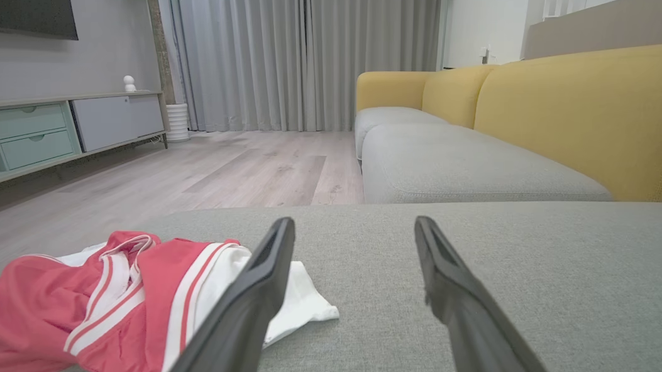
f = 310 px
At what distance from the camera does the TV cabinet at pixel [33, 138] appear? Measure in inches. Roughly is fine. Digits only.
65
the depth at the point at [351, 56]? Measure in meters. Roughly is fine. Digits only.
3.56
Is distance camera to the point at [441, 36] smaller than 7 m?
Yes
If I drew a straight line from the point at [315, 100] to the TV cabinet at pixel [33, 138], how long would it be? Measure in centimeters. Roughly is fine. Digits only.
259
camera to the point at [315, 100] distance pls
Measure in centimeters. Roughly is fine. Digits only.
372
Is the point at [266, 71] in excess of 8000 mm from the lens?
No
